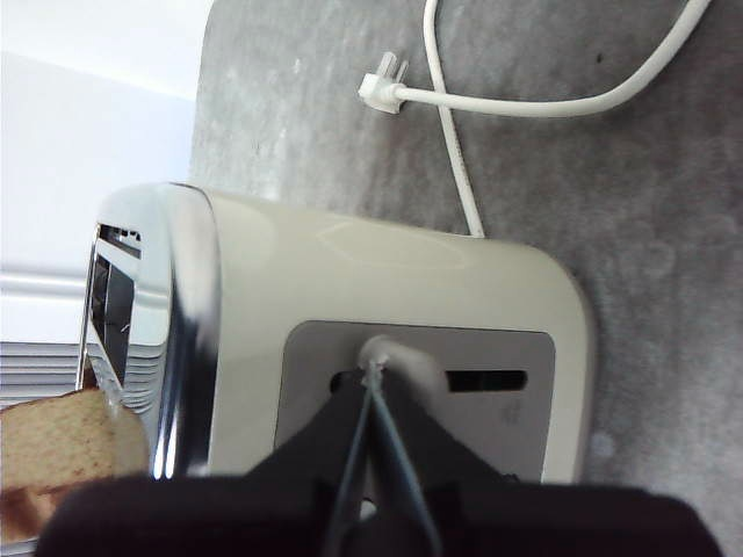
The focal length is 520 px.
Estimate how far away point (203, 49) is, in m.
0.905
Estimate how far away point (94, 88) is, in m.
1.386
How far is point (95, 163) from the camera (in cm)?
141.8
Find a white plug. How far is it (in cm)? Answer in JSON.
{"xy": [377, 87], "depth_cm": 37.5}
